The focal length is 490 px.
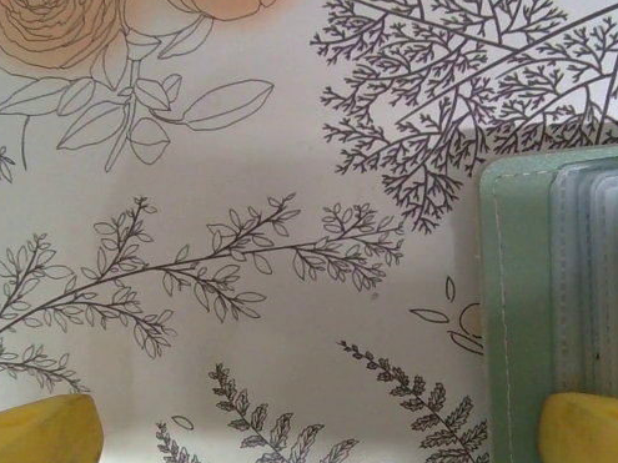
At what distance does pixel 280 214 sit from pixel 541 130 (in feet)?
0.18

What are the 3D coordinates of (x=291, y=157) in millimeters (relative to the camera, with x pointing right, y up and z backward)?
(-4, 15, -101)

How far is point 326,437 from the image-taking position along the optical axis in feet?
0.34

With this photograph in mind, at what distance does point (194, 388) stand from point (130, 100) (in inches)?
2.54

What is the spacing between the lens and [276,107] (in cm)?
10.1

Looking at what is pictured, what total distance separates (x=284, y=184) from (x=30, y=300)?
0.07m

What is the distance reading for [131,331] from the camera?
11.0cm

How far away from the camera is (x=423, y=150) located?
96mm

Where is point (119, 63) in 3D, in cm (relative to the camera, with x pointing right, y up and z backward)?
(-4.1, 3.6, -10.6)

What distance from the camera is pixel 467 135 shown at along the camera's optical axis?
94mm

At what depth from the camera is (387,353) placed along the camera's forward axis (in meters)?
0.10

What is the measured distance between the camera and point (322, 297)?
0.10 metres

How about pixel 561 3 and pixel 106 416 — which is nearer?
pixel 561 3

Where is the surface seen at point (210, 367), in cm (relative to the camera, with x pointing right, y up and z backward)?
(-2.2, -3.0, -10.7)

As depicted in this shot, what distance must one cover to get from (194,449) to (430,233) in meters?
0.07

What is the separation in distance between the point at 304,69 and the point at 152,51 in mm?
33

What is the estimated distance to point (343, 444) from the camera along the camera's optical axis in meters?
0.10

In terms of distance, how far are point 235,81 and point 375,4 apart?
0.03 metres

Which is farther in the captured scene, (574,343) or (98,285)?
(98,285)

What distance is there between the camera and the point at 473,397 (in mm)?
97
